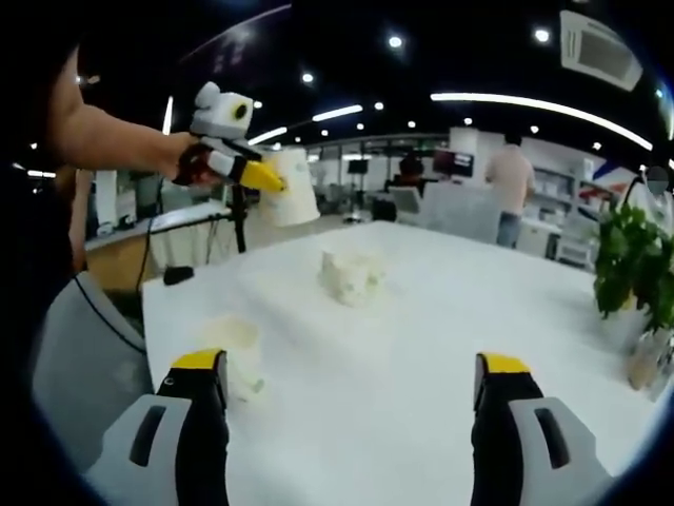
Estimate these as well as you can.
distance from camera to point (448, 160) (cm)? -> Seen from the camera, point (448, 160) lies at a depth of 259.7 centimetres.
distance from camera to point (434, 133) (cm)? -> Seen from the camera, point (434, 133) lies at a depth of 470.0 centimetres.
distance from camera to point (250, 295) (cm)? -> Seen from the camera, point (250, 295) lies at a depth of 44.2 centimetres.
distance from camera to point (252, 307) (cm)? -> Seen from the camera, point (252, 307) lies at a depth of 40.0 centimetres.
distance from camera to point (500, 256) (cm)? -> Seen from the camera, point (500, 256) lies at a depth of 75.3 centimetres.
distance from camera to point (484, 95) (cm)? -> Seen from the camera, point (484, 95) lies at a depth of 214.2 centimetres.
